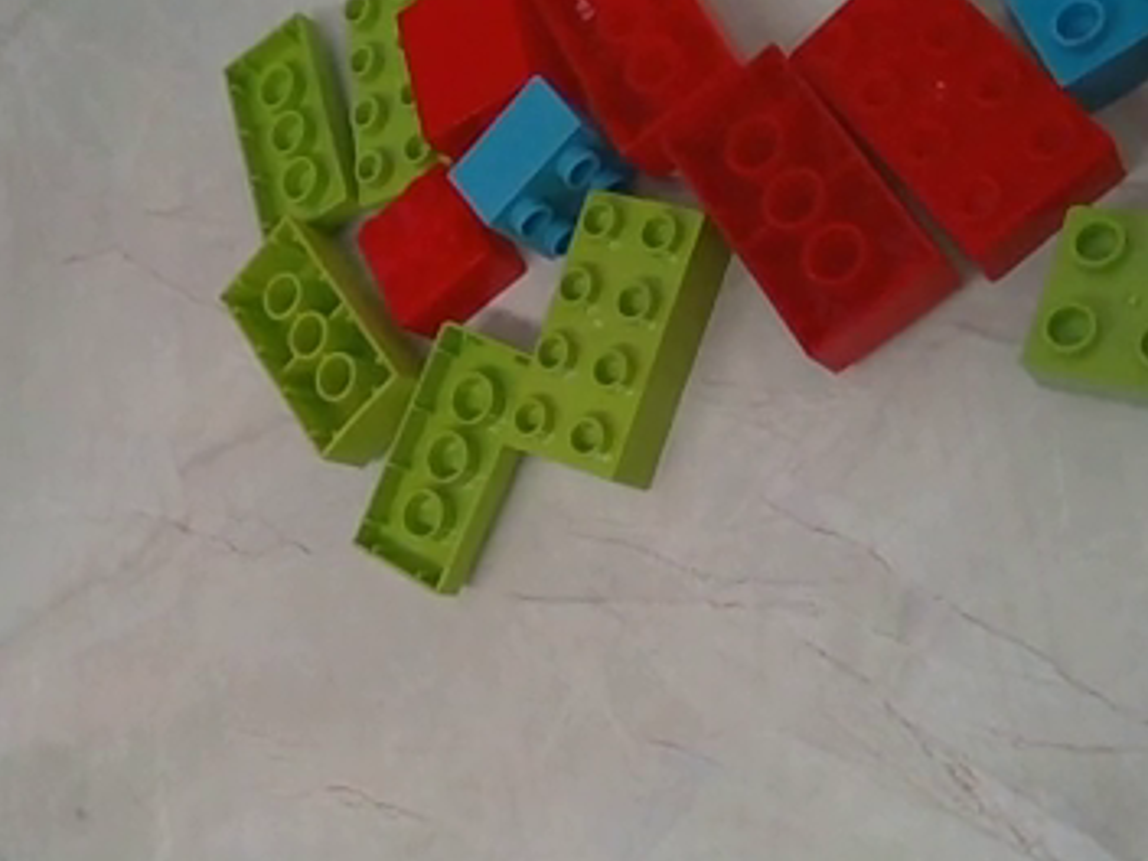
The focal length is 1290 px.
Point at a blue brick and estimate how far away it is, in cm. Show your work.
Position in the image: (526, 174)
Edge pixels: (490, 226), (587, 124)
Size in the image = sqrt((587 - 490)**2 + (226 - 124)**2) = 141 px
True size ~ 3.2 cm
Depth = focal length * true size / size in the image = 1290 * 3.2 / 141 = 29.3 cm
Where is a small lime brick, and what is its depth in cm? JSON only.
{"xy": [1136, 314], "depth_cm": 23.2}
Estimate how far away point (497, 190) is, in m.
0.30
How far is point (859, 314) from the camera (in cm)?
25.7
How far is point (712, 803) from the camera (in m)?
0.29
